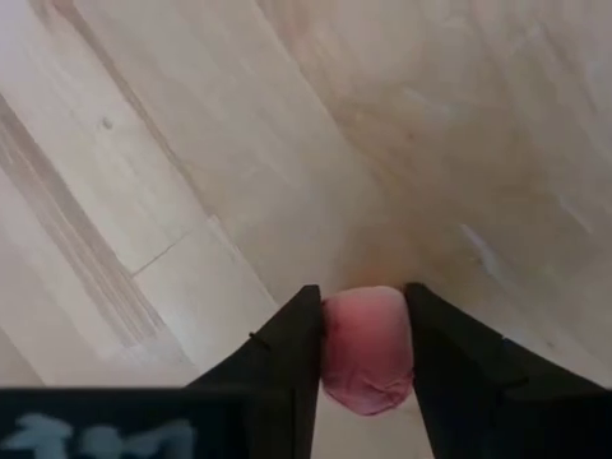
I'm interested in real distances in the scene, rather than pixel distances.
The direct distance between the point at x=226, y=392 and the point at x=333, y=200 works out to 3 in.
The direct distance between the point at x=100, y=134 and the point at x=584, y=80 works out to 5 in.
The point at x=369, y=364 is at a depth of 3 in.
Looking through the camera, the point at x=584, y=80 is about 3 in away.
